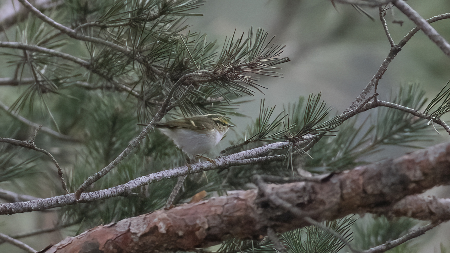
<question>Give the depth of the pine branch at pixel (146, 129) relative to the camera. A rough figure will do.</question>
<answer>44 cm</answer>
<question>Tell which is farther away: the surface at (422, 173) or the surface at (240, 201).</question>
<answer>the surface at (240, 201)</answer>
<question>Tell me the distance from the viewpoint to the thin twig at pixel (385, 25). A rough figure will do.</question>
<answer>45 cm</answer>
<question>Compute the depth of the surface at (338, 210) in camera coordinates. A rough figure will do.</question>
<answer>37 cm</answer>
